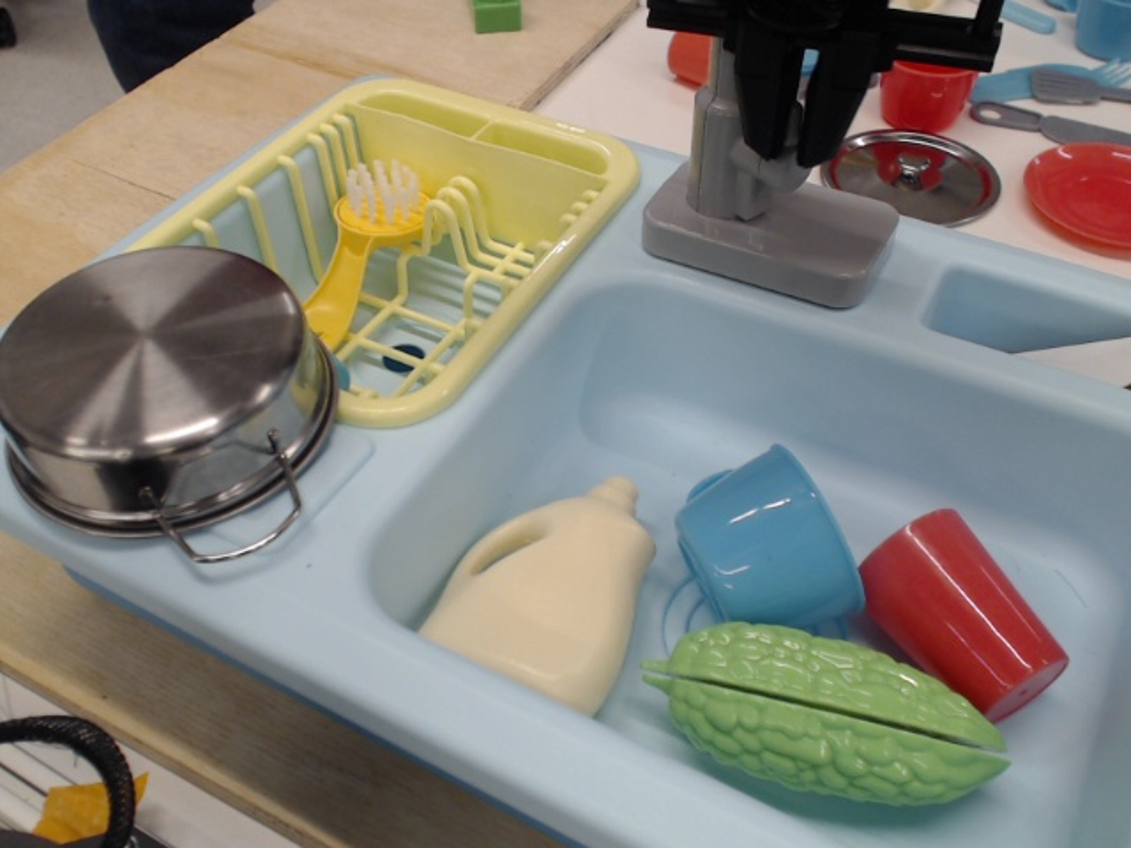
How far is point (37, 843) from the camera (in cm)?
25.8
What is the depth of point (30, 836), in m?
0.259
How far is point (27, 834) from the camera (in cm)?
26.0
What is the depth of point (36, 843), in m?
0.258
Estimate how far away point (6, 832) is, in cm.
26.0
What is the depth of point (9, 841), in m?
0.258
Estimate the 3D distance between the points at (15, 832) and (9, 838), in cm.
0.2
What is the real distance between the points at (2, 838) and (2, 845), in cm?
0.2
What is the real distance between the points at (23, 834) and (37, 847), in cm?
0.5
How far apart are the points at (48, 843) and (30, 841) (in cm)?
0.4
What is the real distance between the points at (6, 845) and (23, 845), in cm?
0.4
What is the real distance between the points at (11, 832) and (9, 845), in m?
0.003
